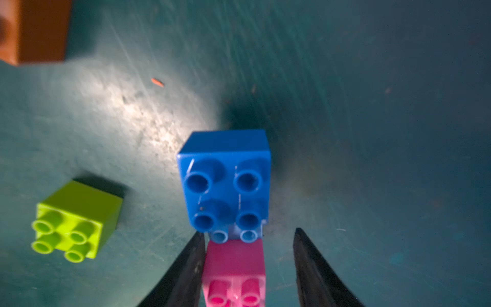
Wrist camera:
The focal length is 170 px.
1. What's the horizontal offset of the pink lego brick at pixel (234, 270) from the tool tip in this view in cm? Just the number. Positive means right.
-0.9
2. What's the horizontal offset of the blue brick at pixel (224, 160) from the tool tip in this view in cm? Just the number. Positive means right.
-1.2
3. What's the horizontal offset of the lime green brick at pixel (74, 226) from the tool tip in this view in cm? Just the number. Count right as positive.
-10.0
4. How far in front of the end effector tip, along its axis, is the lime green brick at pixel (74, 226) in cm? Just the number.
0.5
